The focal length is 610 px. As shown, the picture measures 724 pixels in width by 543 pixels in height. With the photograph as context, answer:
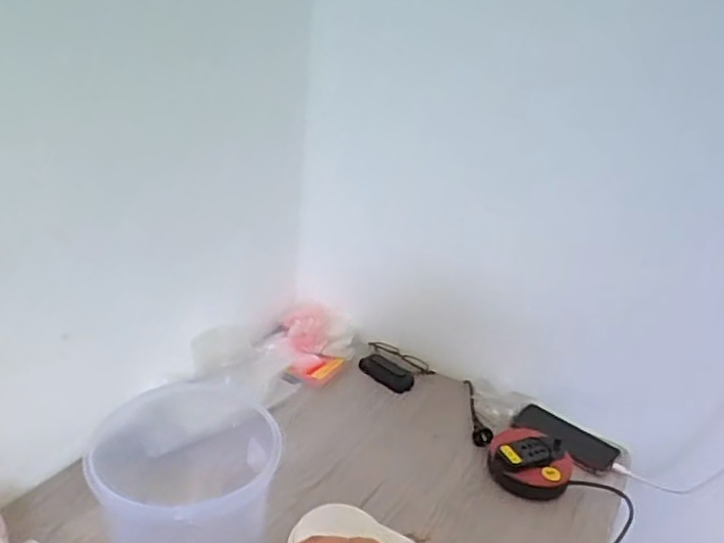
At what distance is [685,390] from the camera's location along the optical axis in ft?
3.188

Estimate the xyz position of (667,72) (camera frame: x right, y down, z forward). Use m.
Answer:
(0.237, -0.155, 0.488)

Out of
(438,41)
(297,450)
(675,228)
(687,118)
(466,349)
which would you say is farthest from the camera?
(466,349)

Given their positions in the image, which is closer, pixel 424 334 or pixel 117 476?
pixel 117 476

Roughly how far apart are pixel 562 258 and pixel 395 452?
42.4 cm

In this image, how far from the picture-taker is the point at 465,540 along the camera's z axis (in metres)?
0.826

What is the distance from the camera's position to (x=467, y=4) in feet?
1.142

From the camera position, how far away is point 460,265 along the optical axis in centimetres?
93.3

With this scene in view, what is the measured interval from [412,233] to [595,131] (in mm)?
362

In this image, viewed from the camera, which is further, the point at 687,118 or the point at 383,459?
the point at 383,459

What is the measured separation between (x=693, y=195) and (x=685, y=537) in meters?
0.672

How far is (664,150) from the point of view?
62.1 centimetres

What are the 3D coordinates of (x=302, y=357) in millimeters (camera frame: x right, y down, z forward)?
(-113, 163, 1161)

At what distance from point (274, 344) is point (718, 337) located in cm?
73.7

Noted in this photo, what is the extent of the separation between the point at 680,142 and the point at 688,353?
1.445 ft

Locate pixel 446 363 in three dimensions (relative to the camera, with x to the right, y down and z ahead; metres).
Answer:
(0.162, 0.176, 1.183)

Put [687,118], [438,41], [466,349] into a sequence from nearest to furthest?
[438,41]
[687,118]
[466,349]

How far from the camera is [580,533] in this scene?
0.865 metres

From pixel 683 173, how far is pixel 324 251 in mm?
555

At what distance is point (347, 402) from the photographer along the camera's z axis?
1103mm

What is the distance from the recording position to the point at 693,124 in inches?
23.35

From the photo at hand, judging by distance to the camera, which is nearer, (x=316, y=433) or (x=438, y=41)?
(x=438, y=41)

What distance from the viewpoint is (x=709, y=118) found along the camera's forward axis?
1.943ft
